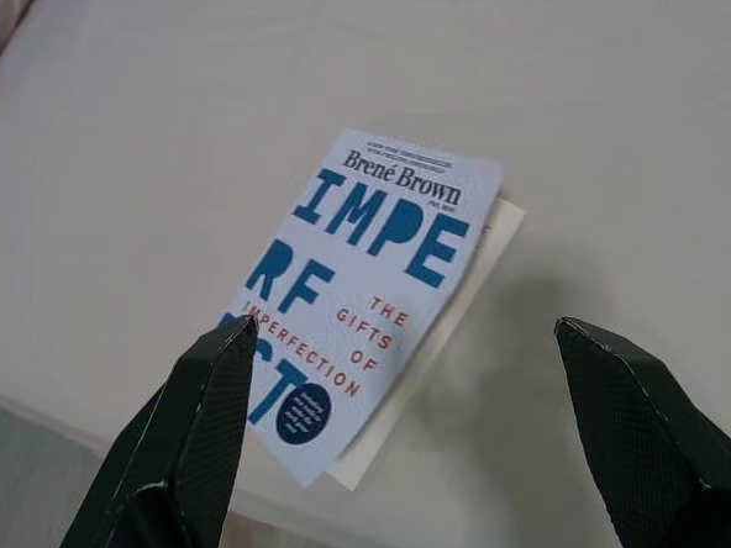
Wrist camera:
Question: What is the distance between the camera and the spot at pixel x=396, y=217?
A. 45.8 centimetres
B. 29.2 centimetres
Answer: B

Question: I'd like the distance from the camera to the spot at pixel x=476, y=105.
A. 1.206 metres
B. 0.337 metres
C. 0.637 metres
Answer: B

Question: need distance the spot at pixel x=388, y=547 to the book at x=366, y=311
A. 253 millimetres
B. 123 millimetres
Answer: B

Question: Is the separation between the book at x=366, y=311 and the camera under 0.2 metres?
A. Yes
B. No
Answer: B

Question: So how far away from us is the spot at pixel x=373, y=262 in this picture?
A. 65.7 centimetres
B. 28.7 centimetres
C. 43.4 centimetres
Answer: B

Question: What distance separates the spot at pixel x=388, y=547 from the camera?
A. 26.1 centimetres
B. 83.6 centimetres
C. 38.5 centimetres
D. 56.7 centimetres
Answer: A

